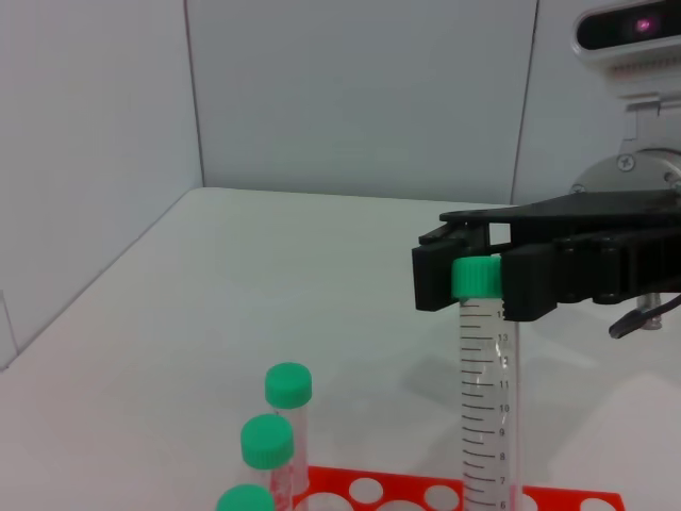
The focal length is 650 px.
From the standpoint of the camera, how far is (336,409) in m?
0.448

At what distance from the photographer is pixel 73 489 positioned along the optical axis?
0.382 m

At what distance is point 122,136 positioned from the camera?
621 mm

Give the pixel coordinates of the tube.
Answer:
(484,404)

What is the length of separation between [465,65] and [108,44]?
0.378 meters

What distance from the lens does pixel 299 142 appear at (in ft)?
2.592

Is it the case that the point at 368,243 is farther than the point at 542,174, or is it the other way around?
the point at 542,174

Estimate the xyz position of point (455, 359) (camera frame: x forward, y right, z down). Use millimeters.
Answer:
(502, 95, 78)

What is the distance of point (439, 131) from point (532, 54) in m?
0.128

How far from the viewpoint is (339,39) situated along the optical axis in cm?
72.9

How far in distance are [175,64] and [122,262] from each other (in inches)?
9.36

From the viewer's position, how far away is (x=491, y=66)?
0.726m

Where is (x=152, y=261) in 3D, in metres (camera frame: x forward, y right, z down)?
(0.634, -0.176, 0.003)

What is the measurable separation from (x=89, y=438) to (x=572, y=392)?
0.333 m

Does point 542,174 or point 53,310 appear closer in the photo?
point 53,310

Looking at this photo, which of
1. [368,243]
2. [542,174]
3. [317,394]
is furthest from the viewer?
[542,174]

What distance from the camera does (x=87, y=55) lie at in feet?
1.802

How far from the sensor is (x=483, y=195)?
795mm
